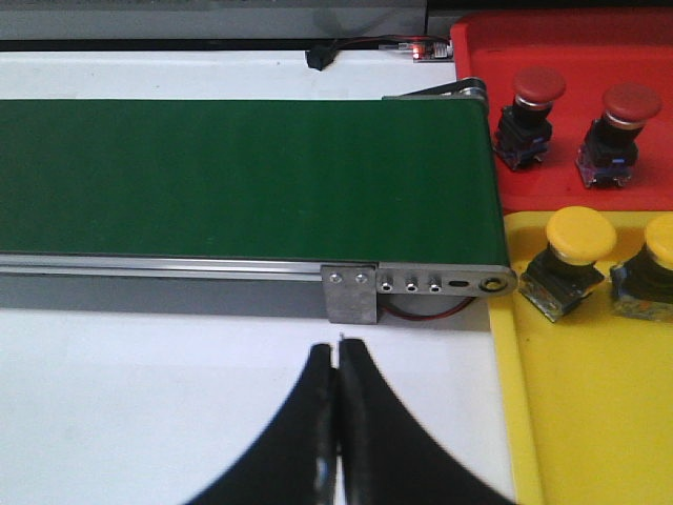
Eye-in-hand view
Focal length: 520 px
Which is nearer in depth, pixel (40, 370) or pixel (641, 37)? Pixel (40, 370)
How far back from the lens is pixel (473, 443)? 308 millimetres
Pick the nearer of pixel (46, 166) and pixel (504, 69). Pixel (46, 166)
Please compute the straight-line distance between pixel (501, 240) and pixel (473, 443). 121 millimetres
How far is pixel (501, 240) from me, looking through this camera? 308 millimetres
